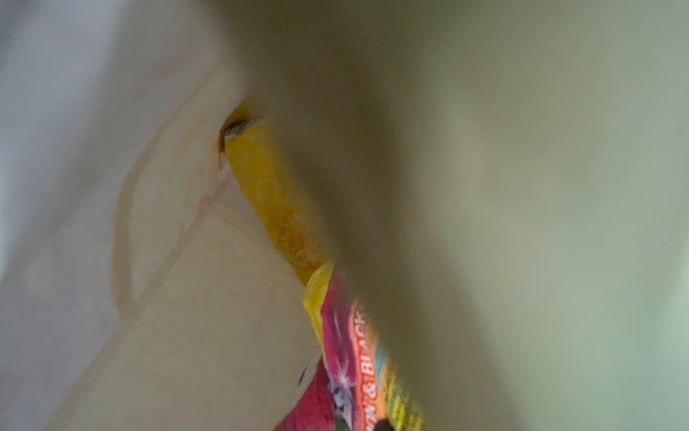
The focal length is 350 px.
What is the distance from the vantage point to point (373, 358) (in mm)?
88

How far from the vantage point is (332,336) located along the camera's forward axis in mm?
99

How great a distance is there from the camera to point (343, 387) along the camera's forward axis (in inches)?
3.66

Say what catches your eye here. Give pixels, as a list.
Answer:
- yellow packet [272,200]
- white inner wall [122,340]
- fruit-print snack packet [316,427]

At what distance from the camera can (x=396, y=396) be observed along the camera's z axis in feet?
0.269
